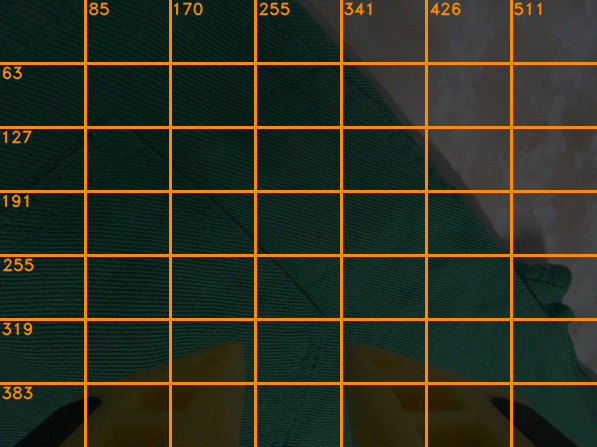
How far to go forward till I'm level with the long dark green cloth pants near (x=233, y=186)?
Something like 66 mm.

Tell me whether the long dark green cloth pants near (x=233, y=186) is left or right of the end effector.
From what I can see, left.

